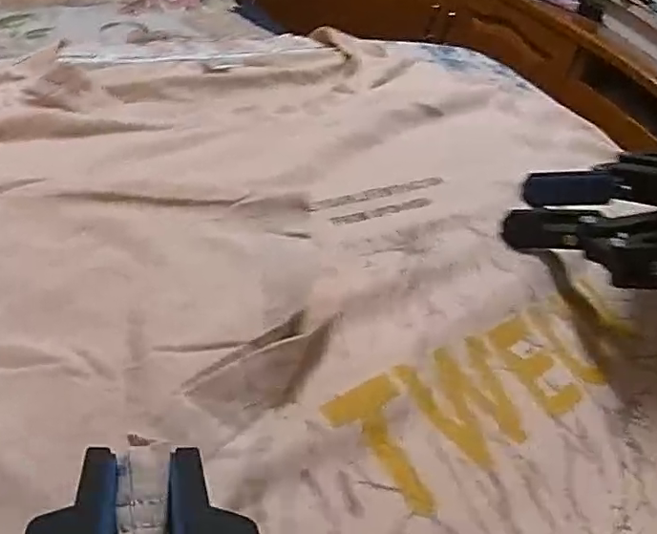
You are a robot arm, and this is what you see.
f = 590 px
Looking at the surface at 644,272 and the surface at 387,145, the camera sits closer to the surface at 644,272.
The z-distance from the camera to the surface at 42,117 is 9.4 inches.
By my estimate, the surface at 207,184 is 9.4 inches from the camera.
As for the surface at 640,409 and the surface at 483,240, the farther away is the surface at 483,240.
The surface at 217,84 sits 12.4 inches from the camera.
